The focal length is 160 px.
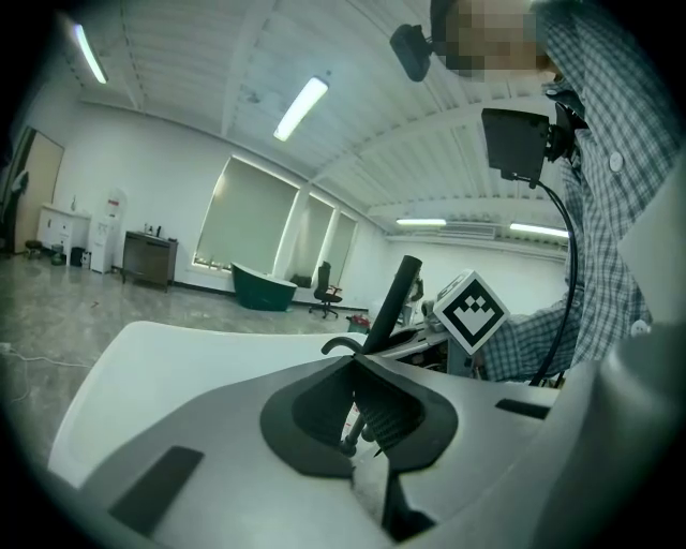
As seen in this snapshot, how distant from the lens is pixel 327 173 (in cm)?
310.3

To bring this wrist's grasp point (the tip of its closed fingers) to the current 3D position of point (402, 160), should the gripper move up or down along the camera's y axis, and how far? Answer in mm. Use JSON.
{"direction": "up", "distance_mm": 1991}

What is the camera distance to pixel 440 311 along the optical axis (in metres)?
0.17

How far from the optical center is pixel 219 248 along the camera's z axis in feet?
9.47

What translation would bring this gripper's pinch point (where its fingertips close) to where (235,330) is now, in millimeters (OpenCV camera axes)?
(-1531, 738, 1768)

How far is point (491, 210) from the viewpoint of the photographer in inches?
92.79

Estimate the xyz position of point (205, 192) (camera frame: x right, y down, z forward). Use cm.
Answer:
(-285.0, -161.2, 243.4)

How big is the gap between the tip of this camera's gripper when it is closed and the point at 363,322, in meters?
2.72

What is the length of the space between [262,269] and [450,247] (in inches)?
202.52

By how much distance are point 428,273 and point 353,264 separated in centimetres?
233.9

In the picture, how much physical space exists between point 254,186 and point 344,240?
2.80m

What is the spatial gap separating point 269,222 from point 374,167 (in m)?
2.58

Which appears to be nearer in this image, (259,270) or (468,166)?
(468,166)

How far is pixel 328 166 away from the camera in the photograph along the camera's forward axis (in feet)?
9.98

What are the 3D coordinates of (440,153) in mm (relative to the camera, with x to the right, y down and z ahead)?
(1396, -1798, 1927)

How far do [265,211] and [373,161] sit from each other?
2564 mm

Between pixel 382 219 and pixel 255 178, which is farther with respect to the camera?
pixel 382 219

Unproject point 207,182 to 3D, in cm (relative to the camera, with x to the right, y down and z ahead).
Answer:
(-282.6, -181.7, 241.5)

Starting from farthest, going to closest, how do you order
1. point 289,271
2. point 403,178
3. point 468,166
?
point 289,271 → point 403,178 → point 468,166

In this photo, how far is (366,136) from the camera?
2.10 meters

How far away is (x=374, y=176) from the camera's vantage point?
10.169ft

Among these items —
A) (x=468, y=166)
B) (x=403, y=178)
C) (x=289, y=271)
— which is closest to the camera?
(x=468, y=166)

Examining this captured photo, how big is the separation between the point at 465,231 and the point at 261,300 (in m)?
4.82

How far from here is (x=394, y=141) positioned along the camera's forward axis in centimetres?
182.1

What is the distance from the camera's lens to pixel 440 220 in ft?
10.84

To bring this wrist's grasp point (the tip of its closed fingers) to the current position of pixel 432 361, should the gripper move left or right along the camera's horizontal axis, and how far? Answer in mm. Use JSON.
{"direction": "right", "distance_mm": 109}

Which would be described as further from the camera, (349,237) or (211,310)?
(349,237)
